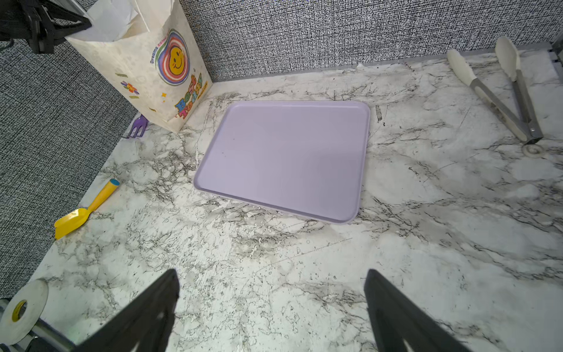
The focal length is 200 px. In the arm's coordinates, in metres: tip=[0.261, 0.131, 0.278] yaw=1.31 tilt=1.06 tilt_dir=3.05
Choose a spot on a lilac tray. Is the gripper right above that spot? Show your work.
Lilac tray: pixel (284, 158)
Going straight down, the gripper lands at: (321, 295)
Offset right in the image ≈ -0.047 m
Offset up in the image ≈ 0.253 m
Image right, in the arm's axes = (cos(yaw), sin(yaw)) = (cos(1.31), sin(1.31)) = (0.258, 0.966)
Image up, in the arm's axes = (-sin(yaw), cos(yaw)) = (-0.966, 0.258)
Move = offset right × image right + offset up × image up = -0.047 × (0.258, 0.966) + 0.253 × (-0.966, 0.258) = (-0.257, 0.020) m
Target = tip + move = (0.261, 0.131) + (-0.257, 0.020) = (0.004, 0.151) m
Length of the move = √((-0.257)² + 0.020²) = 0.258 m
Lined up (within 0.02 m)? 0.258 ≥ 0.02, so no
